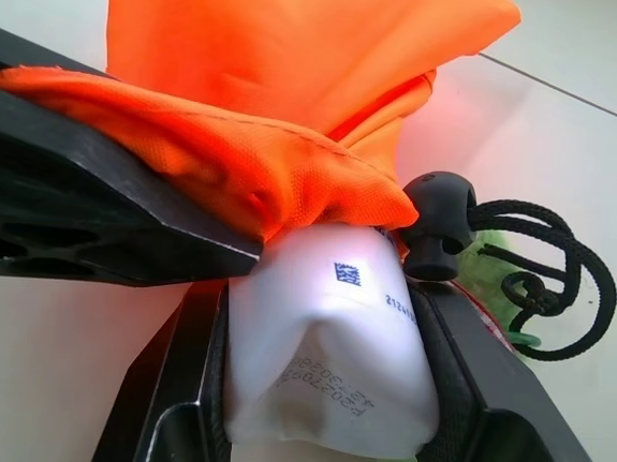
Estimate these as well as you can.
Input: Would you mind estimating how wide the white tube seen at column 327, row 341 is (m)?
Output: About 0.030m.
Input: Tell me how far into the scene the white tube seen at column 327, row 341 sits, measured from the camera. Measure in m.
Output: About 0.062m.
